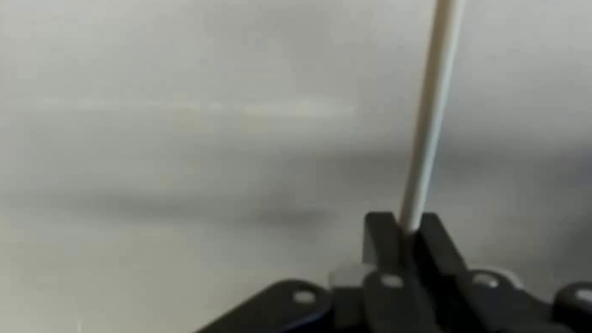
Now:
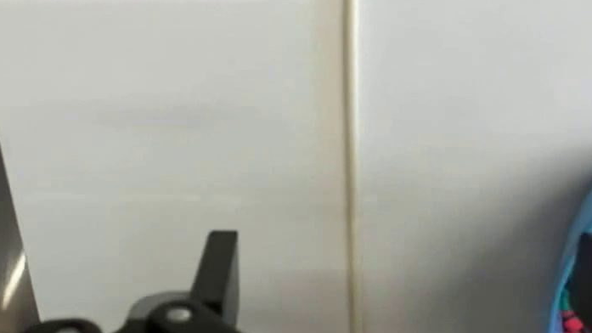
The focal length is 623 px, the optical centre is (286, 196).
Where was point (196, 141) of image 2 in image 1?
[187, 69]
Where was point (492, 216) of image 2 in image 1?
out of view
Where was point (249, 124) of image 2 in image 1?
[267, 45]
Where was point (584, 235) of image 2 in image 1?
on the gripper
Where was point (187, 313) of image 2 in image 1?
on the gripper
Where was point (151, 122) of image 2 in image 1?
[119, 39]
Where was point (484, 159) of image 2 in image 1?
out of view
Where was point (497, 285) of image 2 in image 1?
out of view
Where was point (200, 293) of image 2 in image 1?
on the gripper
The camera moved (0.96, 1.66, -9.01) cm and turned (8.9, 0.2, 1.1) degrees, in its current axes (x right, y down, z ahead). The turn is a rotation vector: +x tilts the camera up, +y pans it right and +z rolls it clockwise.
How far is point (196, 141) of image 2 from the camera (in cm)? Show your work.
Same point in image 1: (187, 69)
Lens distortion: small
Corrected for the turn = (187, 69) rotated by (-8.9, -0.2, -1.1) degrees = (185, 169)
Parallax in y = 169 − 141 = 28 px
Pixels from centre = 169 − 196 = -27 px
Depth = (focal length × move down − pixels from centre × move ahead) ÷ parallax = (623 × 1.66 − (-27) × (-9.01)) ÷ 28 = (1034.18 − 243.27) ÷ 28 = 790.91 ÷ 28 = 28.2 cm
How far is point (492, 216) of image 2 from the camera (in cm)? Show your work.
Same point in image 1: out of view, so can't triangulate
Depth by eye ≈ 28.5 cm
